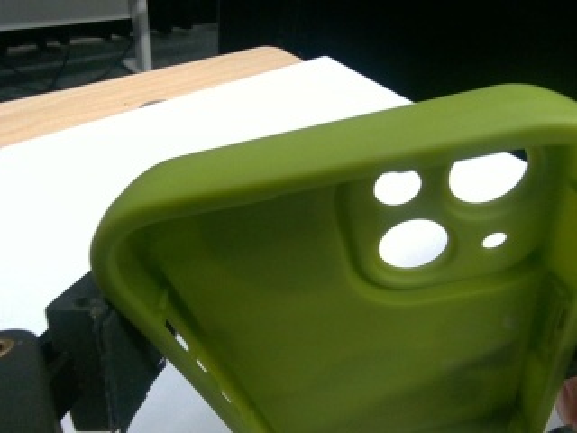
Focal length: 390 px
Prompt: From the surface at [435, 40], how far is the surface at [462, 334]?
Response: Roughly 0.927 m in a straight line.

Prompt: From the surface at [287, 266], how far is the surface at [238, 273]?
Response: Roughly 0.010 m in a straight line.

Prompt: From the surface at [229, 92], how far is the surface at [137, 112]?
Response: Roughly 0.096 m in a straight line.

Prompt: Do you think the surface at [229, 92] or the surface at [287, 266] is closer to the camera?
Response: The surface at [287, 266] is the nearer one.

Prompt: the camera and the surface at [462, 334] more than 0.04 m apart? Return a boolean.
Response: True

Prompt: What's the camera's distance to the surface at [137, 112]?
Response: Roughly 0.364 m.

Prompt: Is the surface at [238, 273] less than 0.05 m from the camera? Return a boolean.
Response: False

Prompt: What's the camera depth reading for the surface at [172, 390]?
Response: It's about 0.199 m away.

